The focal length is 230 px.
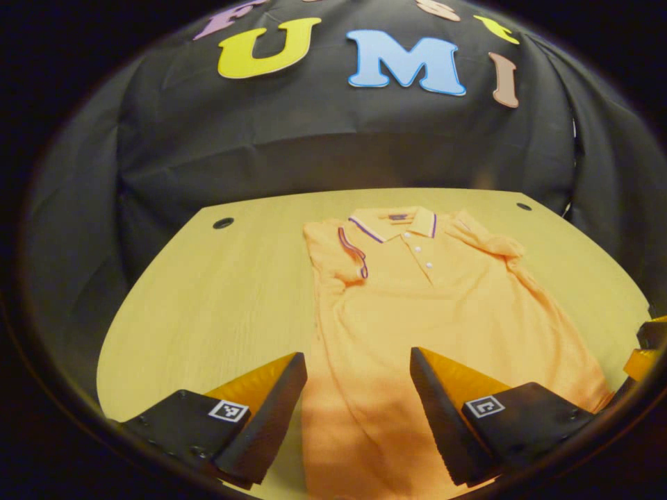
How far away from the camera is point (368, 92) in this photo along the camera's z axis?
45.9 cm

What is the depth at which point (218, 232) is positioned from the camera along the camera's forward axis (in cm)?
46.5

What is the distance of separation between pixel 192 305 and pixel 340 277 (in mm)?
226

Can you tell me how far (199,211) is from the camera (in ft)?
1.987

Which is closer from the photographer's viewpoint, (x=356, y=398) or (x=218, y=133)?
(x=356, y=398)

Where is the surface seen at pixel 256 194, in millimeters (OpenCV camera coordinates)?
(-241, -194, 644)

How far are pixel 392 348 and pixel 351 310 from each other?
2.82 inches

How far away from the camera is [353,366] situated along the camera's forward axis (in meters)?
0.187

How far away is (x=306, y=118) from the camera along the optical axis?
52.1 centimetres

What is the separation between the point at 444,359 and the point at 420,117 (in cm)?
64.4

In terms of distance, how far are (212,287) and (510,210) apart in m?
0.712

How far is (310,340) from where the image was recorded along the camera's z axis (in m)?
0.221

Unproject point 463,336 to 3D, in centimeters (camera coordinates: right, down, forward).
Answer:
(14.1, 10.8, 19.6)

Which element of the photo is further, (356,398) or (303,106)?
(303,106)

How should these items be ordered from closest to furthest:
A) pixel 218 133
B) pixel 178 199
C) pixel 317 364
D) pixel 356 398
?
1. pixel 356 398
2. pixel 317 364
3. pixel 218 133
4. pixel 178 199

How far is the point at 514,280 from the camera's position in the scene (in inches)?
9.74

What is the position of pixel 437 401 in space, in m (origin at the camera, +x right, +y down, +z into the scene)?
(0.046, 0.080, 0.072)

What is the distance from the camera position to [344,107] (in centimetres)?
49.9

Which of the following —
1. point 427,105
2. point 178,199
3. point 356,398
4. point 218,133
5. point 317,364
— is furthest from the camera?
point 178,199

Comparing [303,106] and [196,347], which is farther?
[303,106]

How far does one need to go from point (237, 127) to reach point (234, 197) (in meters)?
0.255

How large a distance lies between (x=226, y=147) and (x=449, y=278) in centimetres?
69.3

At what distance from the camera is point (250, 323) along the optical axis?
24.4 cm
